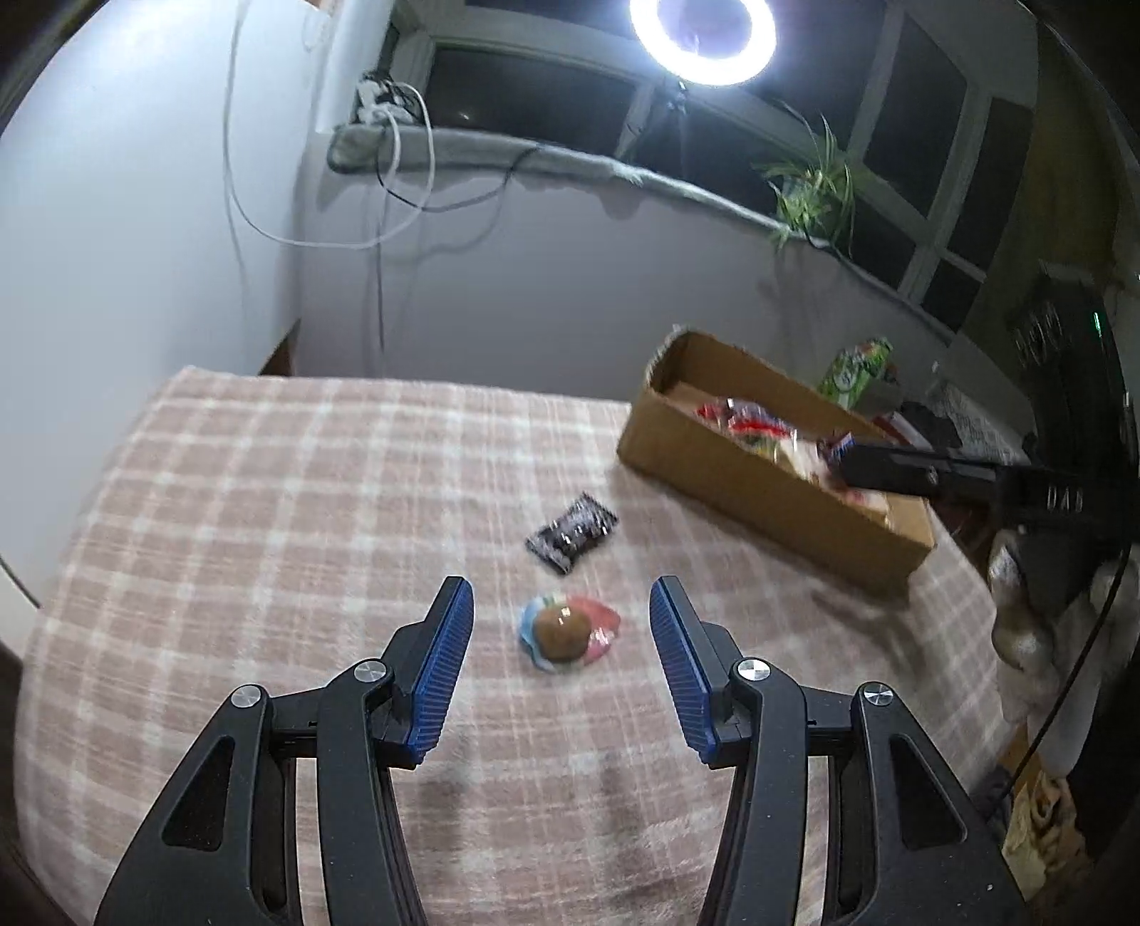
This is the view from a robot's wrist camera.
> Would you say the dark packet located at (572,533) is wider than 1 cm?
yep
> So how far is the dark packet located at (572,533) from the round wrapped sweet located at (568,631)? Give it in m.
0.066
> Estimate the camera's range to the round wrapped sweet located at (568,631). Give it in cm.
18.9
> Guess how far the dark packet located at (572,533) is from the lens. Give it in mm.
243
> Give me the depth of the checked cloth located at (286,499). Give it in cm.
21.4
